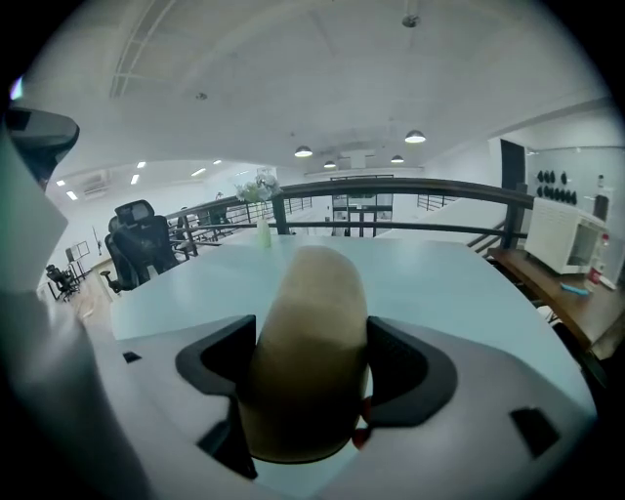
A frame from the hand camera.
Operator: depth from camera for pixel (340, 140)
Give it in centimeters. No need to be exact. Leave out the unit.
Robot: 434
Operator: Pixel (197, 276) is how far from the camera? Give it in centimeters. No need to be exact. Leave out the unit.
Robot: 42
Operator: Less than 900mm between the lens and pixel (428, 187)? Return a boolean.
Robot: True
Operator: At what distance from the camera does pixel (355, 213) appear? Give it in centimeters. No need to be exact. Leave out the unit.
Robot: 709
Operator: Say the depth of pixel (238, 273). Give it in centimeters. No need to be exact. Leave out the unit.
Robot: 43
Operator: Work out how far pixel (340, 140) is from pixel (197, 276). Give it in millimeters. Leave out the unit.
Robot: 5589
